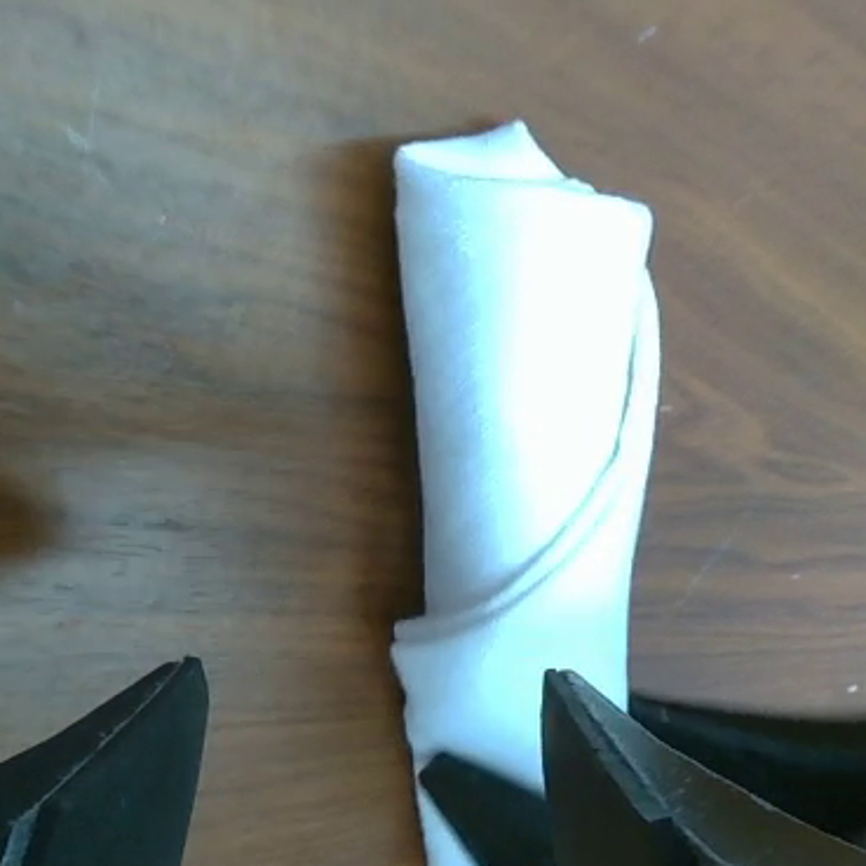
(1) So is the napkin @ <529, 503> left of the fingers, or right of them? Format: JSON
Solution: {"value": "right"}
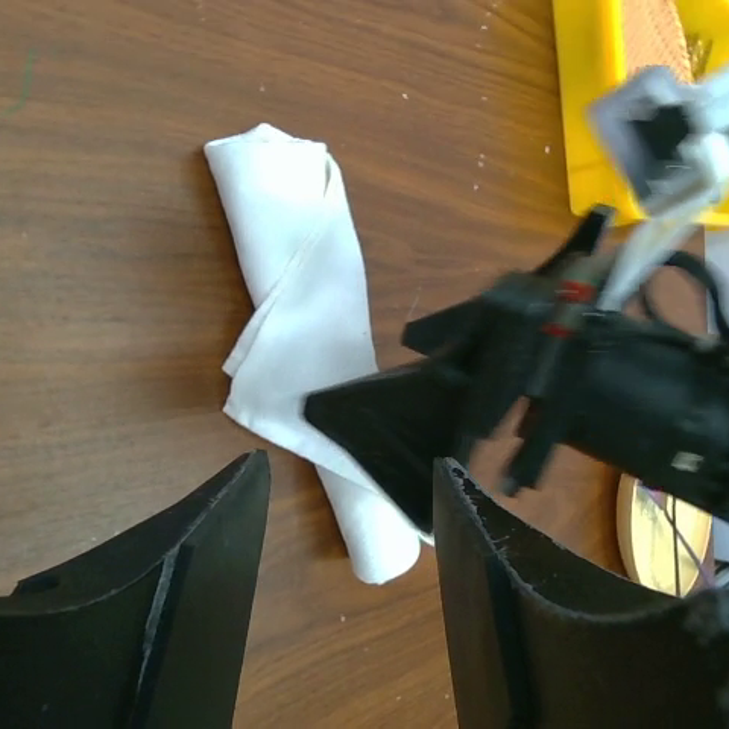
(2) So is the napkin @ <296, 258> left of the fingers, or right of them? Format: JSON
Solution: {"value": "left"}
